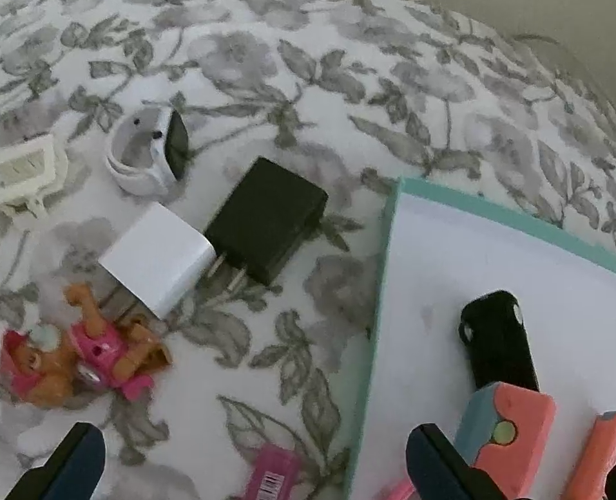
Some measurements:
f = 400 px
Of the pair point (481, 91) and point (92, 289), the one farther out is point (481, 91).
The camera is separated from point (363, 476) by 16.4 centimetres.
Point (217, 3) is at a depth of 31.1 centimetres.
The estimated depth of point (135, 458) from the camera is 15.4 centimetres.
